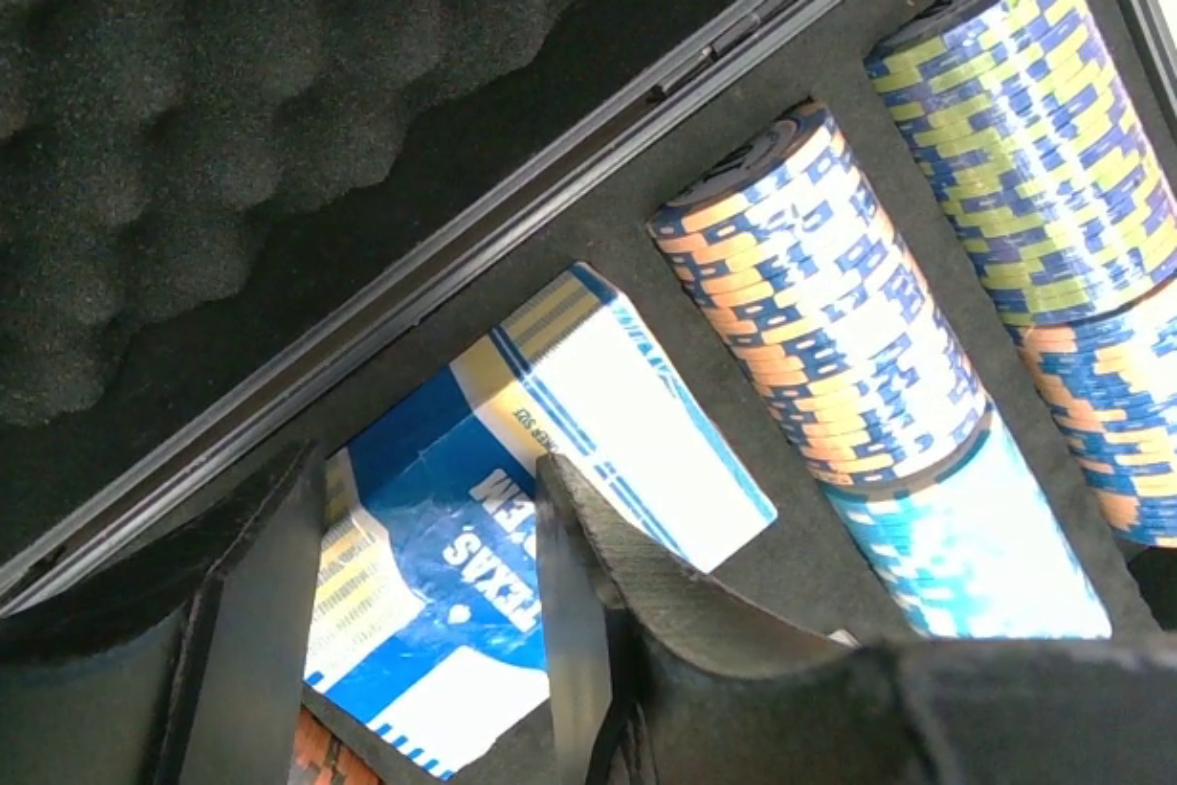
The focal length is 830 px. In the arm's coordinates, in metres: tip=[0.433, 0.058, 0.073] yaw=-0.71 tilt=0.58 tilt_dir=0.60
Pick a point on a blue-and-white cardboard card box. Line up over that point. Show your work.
Blue-and-white cardboard card box: at (425, 659)
Where the gripper would land: (432, 465)
Offset right in the image ≈ -0.002 m
Offset up in the image ≈ -0.037 m
Image right, in the arm's axes = (cos(yaw), sin(yaw)) = (cos(-0.71), sin(-0.71)) = (0.758, -0.652)
Image up, in the arm's axes = (-sin(yaw), cos(yaw)) = (0.652, 0.758)
Move = offset right × image right + offset up × image up = -0.002 × (0.758, -0.652) + (-0.037) × (0.652, 0.758) = (-0.026, -0.027) m
Target = tip + move = (0.433, 0.058) + (-0.026, -0.027) = (0.407, 0.031) m
Length of the move = √((-0.026)² + (-0.027)²) = 0.037 m
Lined up before moving (within 0.02 m)? 0.037 ≥ 0.02, so no
